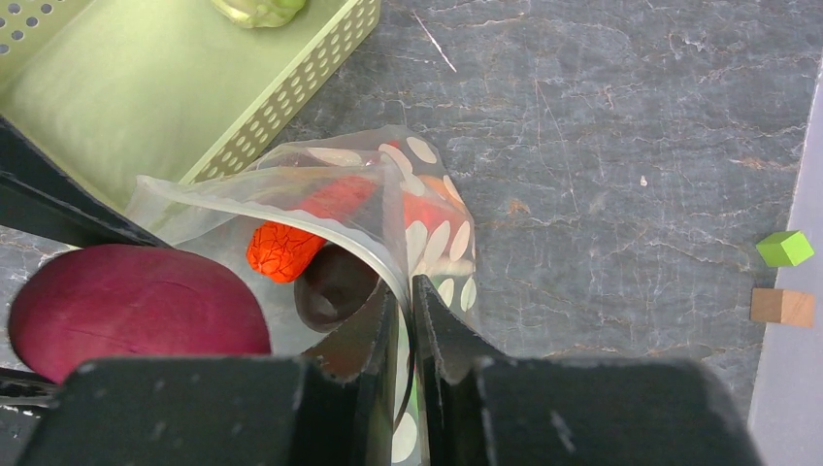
- If the end effector travels 10 centimetres straight along where it's pointed, does it stop short of the pale green slotted basket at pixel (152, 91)? Reply YES or NO.
- YES
- The green block: nearer than 20 centimetres to the end effector's fingertips? Reply YES or NO.
- NO
- The pale green slotted basket, left or right of the fingertips, and how much?
- Left: 21.2 centimetres
